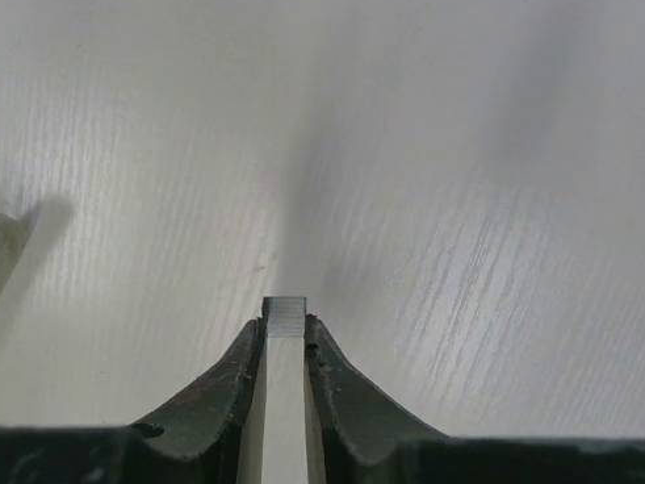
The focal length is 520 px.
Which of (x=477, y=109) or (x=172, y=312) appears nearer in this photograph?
(x=477, y=109)

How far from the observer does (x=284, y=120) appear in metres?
0.163

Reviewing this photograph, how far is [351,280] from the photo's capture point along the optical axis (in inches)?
6.86

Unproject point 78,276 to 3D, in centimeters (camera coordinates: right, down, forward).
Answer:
(-8.7, 1.2, 17.9)

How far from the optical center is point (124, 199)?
171 mm

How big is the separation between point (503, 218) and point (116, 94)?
0.428 ft

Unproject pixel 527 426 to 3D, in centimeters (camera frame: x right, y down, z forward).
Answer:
(7.3, 6.6, 18.4)

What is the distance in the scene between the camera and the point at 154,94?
163mm

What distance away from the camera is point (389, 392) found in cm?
18.3

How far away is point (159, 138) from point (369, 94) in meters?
0.069

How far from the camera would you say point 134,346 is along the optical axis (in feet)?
0.604

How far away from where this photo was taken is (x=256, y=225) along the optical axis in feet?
0.562

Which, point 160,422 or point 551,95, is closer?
point 160,422

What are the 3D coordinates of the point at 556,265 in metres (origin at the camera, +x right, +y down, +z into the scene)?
(0.076, 0.008, 0.170)

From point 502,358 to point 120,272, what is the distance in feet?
0.447

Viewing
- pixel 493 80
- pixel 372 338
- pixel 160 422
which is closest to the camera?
pixel 160 422

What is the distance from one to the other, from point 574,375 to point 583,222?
54 millimetres

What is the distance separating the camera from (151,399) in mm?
189

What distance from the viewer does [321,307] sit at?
0.177 m

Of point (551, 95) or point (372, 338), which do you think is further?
point (372, 338)

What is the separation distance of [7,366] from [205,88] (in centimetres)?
13.0

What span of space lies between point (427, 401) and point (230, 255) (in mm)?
87

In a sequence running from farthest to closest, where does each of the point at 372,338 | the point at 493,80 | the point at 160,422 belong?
1. the point at 372,338
2. the point at 493,80
3. the point at 160,422
